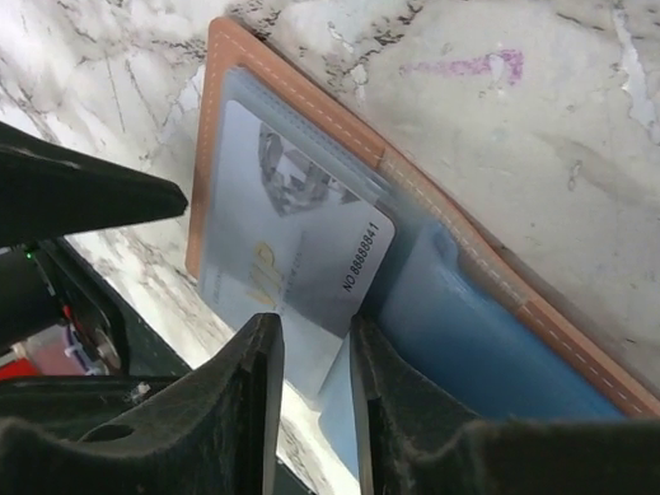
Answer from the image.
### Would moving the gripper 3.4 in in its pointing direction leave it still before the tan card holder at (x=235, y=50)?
No

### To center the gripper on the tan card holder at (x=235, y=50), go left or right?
I'm going with left.

